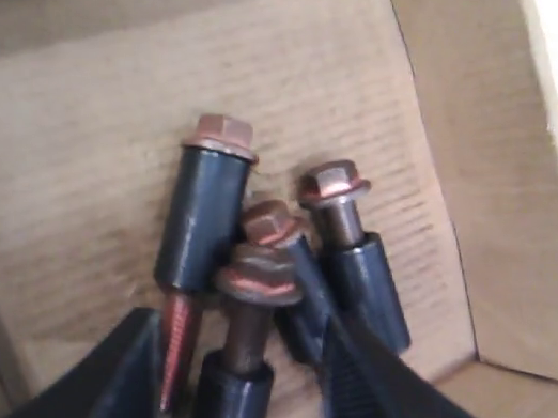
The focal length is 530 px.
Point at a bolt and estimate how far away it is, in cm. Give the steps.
Pixel: (329, 187)
Edges: (327, 244), (337, 160)
Apparent span = sqrt((337 - 327)**2 + (244 - 160)**2) = 85 px
Real span ~ 2.3 cm
Depth = focal length * real span / apparent span = 530 * 2.3 / 85 = 14.3 cm
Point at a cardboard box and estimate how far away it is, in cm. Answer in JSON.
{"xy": [49, 96], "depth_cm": 12.4}
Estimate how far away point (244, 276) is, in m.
0.120
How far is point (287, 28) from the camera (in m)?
0.147
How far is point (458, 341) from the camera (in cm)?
17.2
